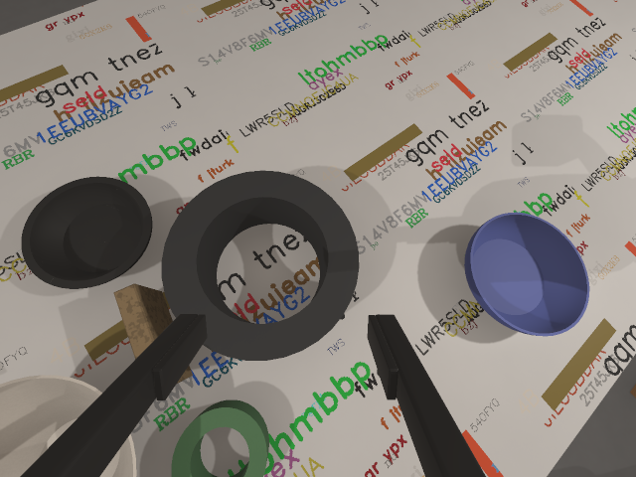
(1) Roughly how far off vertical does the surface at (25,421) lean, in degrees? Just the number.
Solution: 34
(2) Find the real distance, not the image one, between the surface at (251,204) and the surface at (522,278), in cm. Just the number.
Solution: 21.3
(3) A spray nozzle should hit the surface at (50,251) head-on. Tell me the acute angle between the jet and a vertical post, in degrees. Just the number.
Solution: 58
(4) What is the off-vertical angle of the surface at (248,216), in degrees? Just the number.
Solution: 0
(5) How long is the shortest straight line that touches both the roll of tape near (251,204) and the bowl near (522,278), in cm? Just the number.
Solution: 8.4
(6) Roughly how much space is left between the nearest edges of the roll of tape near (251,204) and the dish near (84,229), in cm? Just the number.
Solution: 2.5
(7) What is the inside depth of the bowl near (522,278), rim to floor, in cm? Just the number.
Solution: 2.2
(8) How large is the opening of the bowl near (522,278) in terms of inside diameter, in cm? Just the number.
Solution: 8.5
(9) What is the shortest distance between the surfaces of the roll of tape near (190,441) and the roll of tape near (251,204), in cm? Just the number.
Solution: 3.0
